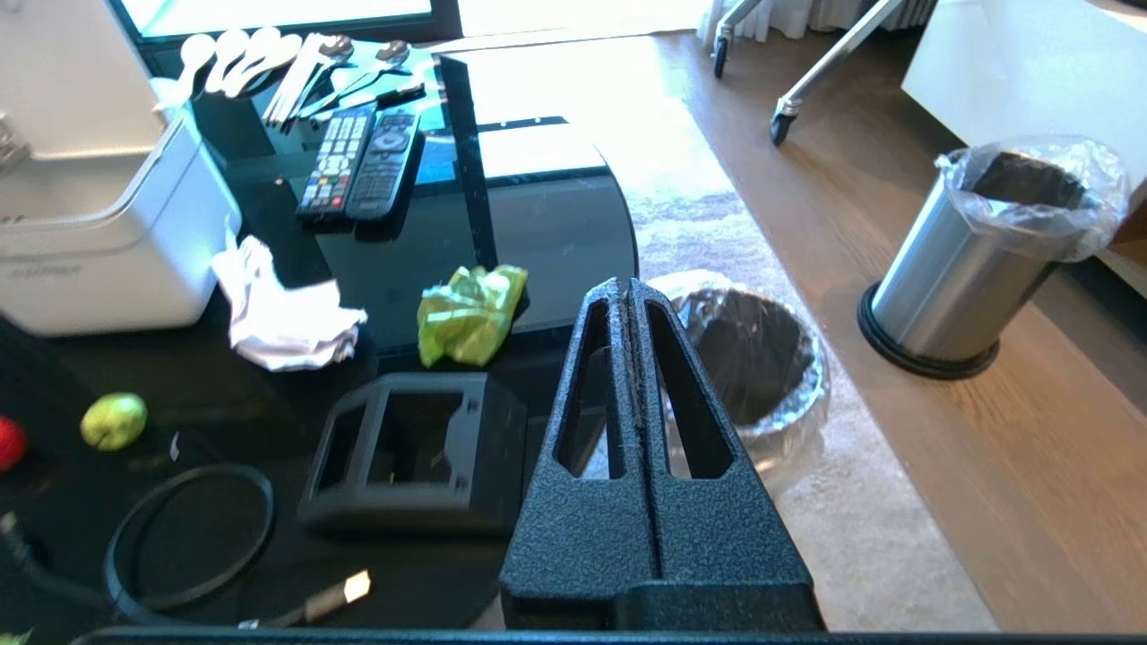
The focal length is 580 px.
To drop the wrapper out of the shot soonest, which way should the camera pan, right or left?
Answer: left
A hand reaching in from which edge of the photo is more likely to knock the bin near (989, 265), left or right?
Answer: right
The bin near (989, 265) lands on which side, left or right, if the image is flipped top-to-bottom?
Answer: right
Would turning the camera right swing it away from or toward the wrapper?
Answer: toward
